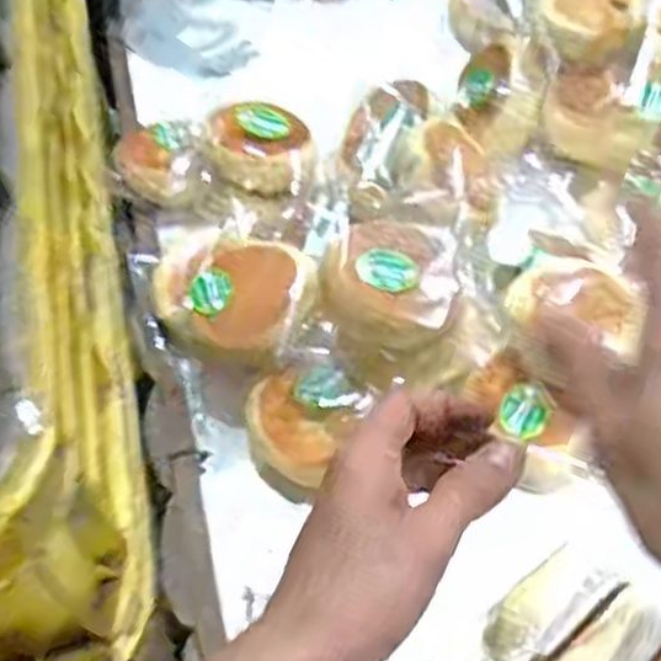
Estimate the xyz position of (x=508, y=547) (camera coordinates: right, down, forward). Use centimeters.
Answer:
(10.6, 12.9, 53.3)

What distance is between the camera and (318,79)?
81.9 cm

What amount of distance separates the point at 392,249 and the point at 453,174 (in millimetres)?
93

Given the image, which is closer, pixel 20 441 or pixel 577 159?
pixel 20 441

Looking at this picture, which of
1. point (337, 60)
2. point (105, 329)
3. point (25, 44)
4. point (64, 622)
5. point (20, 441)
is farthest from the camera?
point (337, 60)

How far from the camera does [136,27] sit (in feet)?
2.903

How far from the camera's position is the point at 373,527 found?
12.82 inches

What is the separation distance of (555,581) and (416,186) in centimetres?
28.1

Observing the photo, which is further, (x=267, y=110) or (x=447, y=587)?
(x=267, y=110)

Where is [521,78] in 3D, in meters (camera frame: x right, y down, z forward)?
(0.148, -0.196, 0.697)

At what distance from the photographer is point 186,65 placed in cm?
84.0

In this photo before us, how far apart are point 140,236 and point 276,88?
19.4 cm

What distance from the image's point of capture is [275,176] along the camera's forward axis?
0.650 metres

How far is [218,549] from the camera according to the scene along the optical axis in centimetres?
56.9

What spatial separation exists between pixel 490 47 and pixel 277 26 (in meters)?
0.261

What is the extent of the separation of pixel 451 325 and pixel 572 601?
0.194m

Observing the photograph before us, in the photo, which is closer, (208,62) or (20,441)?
(20,441)

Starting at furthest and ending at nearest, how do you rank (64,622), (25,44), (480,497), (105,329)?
(105,329)
(25,44)
(64,622)
(480,497)

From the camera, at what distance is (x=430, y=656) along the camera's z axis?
504mm

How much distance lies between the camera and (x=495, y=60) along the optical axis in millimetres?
709

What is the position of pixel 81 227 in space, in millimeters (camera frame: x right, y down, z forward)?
(-138, -58, 509)

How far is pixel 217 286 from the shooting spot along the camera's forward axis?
0.607m

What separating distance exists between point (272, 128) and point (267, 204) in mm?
64
